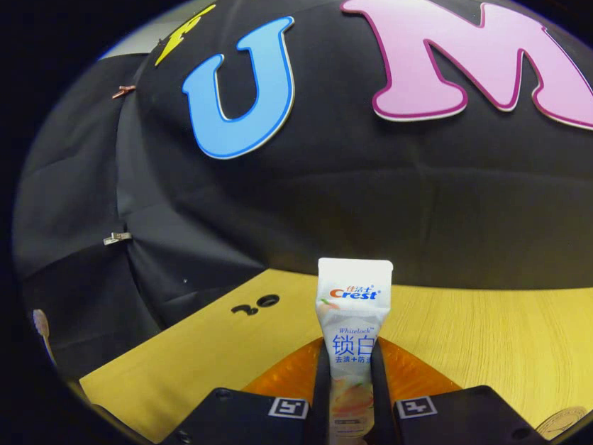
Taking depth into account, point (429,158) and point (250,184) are 13.2 inches apart.
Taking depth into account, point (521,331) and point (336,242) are 14.5 inches apart.
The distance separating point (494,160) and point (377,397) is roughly 11.8 inches.
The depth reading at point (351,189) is 13.2 inches.
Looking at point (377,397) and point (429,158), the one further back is point (429,158).
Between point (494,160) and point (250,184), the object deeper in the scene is point (250,184).
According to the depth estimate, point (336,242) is 16.5 inches from the camera.
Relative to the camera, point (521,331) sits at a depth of 6.3 inches.
